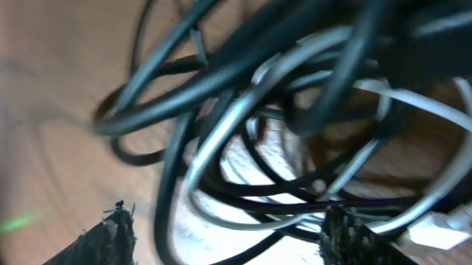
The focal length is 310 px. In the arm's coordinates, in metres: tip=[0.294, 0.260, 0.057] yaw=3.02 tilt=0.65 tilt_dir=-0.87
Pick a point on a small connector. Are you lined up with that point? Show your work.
Small connector: pixel (429, 235)
Spot straight below the gripper: (263, 209)
Offset right in the picture ≈ 0.059 m
Offset up in the picture ≈ -0.008 m
Picture right, in the arm's axes = (cos(yaw), sin(yaw)) = (cos(3.02), sin(3.02)) = (-0.993, 0.121)
Picture up, in the arm's axes = (-sin(yaw), cos(yaw)) = (-0.121, -0.993)
Move = offset right × picture right + offset up × picture up = 0.059 × (-0.993, 0.121) + (-0.008) × (-0.121, -0.993) = (-0.058, 0.015) m
Target = tip + move = (0.294, 0.260) + (-0.058, 0.015) = (0.236, 0.275) m
Length of the move = √((-0.058)² + 0.015²) = 0.060 m
Lined up (within 0.02 m)? 0.060 ≥ 0.02, so no
